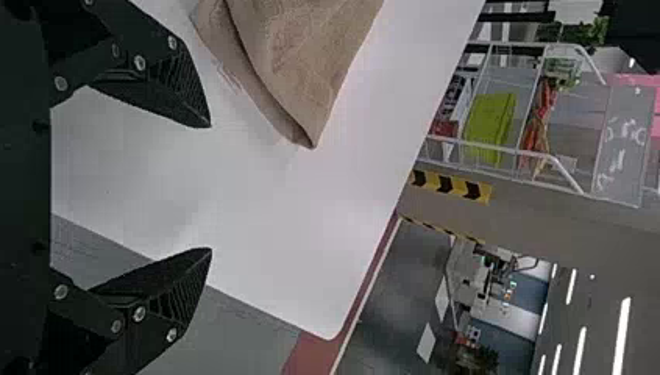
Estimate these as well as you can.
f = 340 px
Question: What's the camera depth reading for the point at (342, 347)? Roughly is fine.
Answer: 2.9 m

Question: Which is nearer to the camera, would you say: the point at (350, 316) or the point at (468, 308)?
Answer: the point at (350, 316)

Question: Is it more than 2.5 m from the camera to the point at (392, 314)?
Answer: yep

